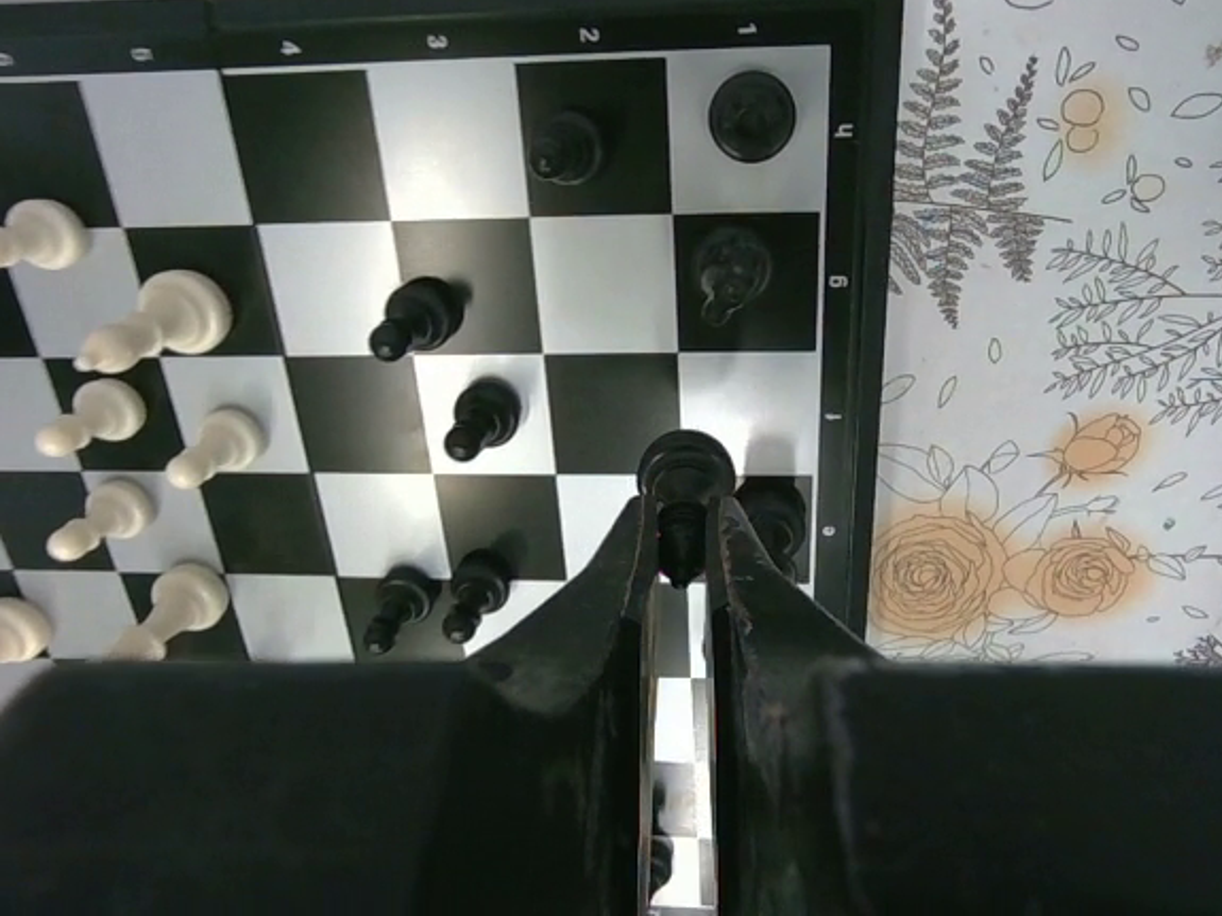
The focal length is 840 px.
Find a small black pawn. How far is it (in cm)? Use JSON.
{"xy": [479, 587], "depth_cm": 21.3}
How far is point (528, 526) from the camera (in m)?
0.214
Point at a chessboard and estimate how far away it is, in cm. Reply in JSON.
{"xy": [324, 149], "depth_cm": 18.0}
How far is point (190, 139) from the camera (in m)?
0.181
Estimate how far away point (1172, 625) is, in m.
0.232
